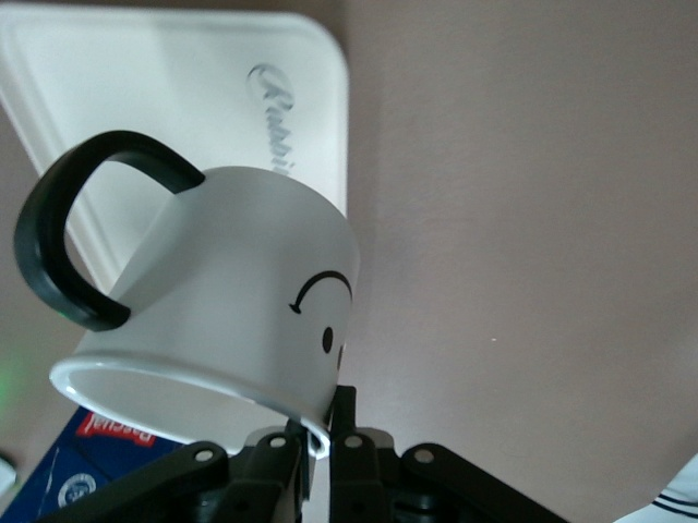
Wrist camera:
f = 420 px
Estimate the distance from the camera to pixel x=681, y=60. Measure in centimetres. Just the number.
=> 23.3
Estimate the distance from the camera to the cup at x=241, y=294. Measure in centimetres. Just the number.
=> 12.2
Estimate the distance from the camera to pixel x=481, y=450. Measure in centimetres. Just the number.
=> 53.2
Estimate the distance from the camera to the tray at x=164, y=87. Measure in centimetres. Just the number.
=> 26.2
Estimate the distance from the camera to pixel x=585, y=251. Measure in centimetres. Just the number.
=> 32.2
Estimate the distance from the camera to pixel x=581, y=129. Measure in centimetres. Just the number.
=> 26.1
